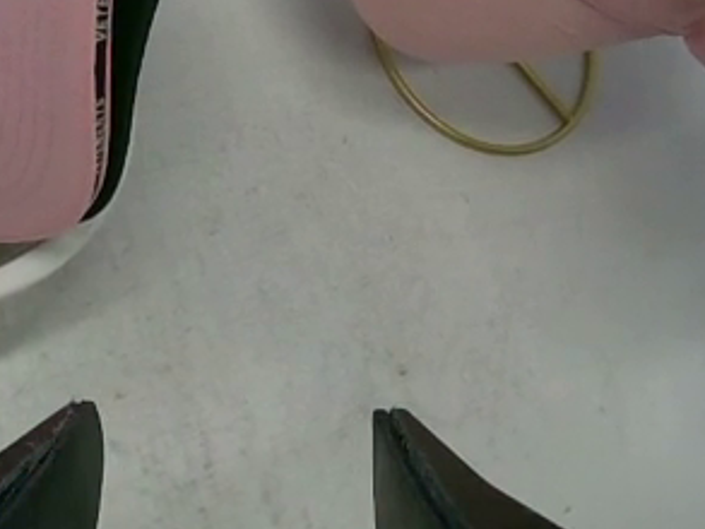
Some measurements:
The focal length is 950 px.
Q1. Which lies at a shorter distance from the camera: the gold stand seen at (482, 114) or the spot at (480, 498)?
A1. the spot at (480, 498)

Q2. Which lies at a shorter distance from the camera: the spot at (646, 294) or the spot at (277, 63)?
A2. the spot at (277, 63)

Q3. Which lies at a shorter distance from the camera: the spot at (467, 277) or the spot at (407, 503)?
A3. the spot at (407, 503)

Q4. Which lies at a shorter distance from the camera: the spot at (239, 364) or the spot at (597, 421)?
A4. the spot at (239, 364)

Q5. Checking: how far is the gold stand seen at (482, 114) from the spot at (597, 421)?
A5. 172mm

